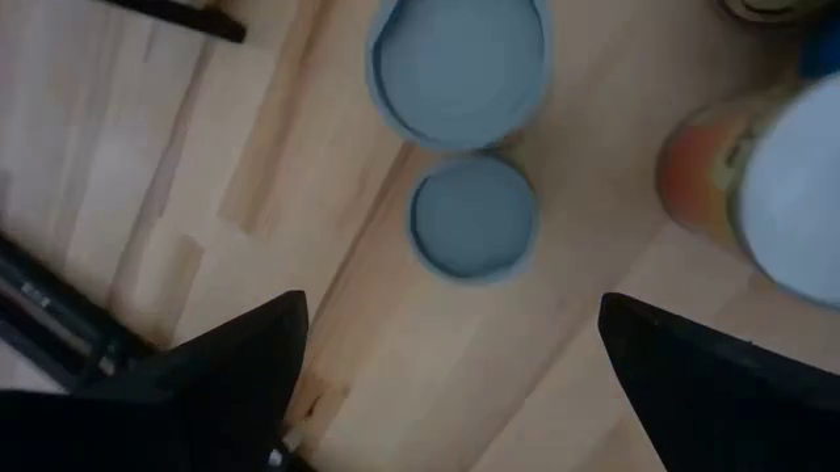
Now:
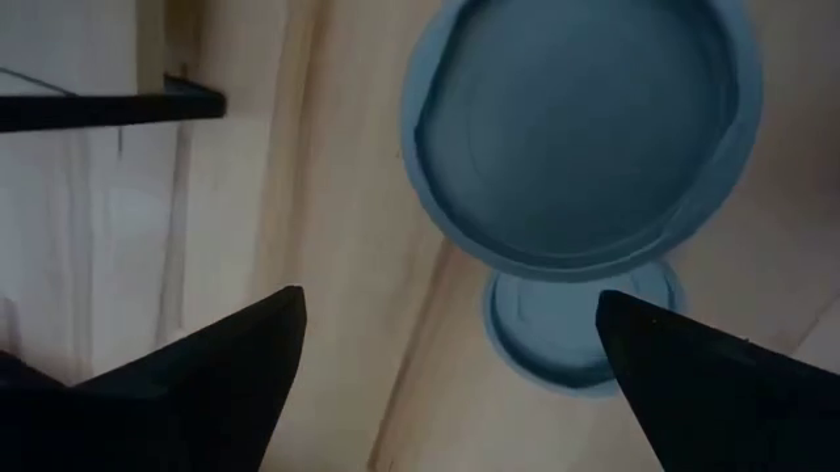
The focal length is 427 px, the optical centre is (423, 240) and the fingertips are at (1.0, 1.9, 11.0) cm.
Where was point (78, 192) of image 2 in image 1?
[98, 94]
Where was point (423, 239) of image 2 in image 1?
[378, 155]
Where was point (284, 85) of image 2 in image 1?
[294, 31]
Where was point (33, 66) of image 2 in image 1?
out of view
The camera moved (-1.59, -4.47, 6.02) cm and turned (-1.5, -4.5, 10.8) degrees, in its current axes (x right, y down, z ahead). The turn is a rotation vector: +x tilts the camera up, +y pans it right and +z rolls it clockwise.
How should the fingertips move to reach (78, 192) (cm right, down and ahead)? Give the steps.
In image 1: (98, 94)
Lens distortion: small
Corrected for the turn = (98, 94) rotated by (1.5, 4.5, -10.8) degrees = (125, 148)
Parallax in x = 125 - 78 = 47 px
Pixels from centre = 125 - 423 = -298 px
Depth = (focal length · move right - pixels from centre · move ahead) / parallax = (427 · (-1.59) - (-298) · 6.02) / 47 = (-678.93 - (-1793.96)) / 47 = 1115.03 / 47 = 23.7 cm
Right of the camera ≈ -19.5 cm
Down from the camera ≈ -2.7 cm
From the fingertips = (right, down, depth) - fingertips = (-19.5, -2.7, 23.7) - (1.0, 1.9, 11.0) = (-20.5, -4.6, 12.7) cm
Would closing now pinch that exact spot? no
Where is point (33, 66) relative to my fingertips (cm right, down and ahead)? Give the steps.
In image 1: out of view, so can't triangulate
Depth by eye ≈ 16.4 cm
Right of the camera ≈ -15.2 cm
Down from the camera ≈ -6.8 cm
From the fingertips = (right, down, depth) - fingertips = (-15.2, -6.8, 16.4) - (1.0, 1.9, 11.0) = (-16.2, -8.7, 5.4) cm
Would closing now pinch that exact spot? no
